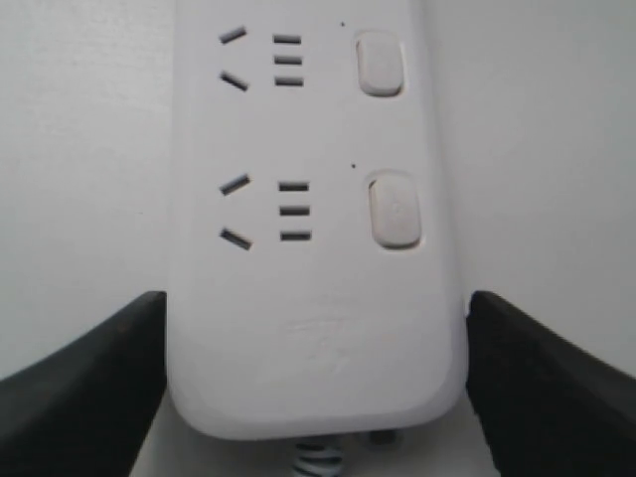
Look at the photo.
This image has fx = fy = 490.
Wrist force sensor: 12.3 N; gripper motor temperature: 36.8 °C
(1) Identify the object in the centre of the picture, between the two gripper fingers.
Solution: It is a power strip with sockets and switches.
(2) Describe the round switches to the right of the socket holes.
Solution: The switches are rounded rectangles, not round.
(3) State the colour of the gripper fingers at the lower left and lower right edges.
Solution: The gripper fingers are black.
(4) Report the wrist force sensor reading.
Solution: 12.3 N
(5) In this picture, how far from the camera is the power strip at pixel x=309, y=249, in inches?
Solution: about 4.7 inches
(6) I'd like the distance from the camera to the surface at x=497, y=202. I need it in inches.
Solution: about 6.3 inches
